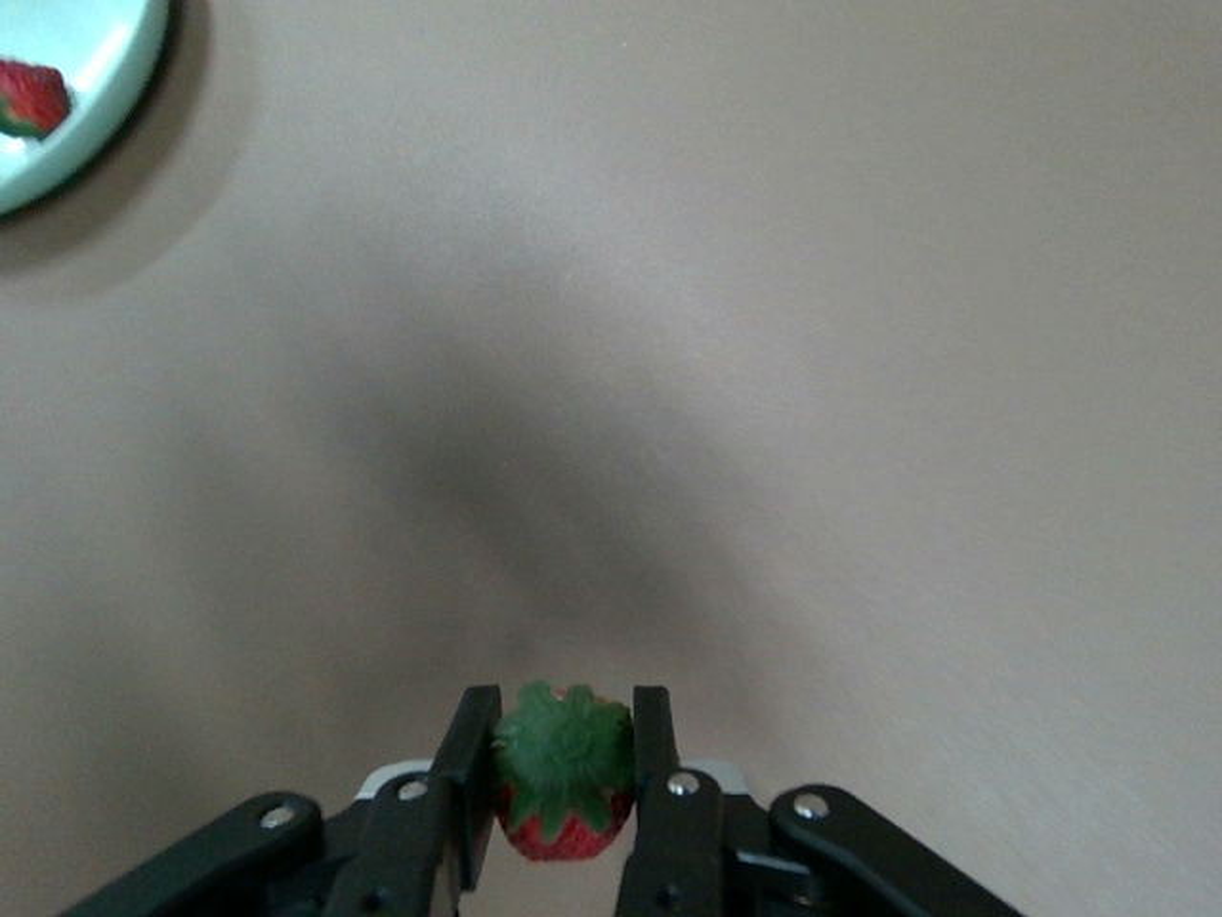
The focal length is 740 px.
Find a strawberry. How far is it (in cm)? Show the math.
Pixel: (564, 784)
Opposite edges: (564, 688), (564, 860)
Span in the image = 860 - 688 = 172 px
Physical span: about 3.1 cm
Depth = focal length * physical span / span in the image = 740 * 3.1 / 172 = 13.3 cm
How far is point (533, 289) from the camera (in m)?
0.26
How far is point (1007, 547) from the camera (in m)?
0.21
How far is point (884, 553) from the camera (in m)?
0.22
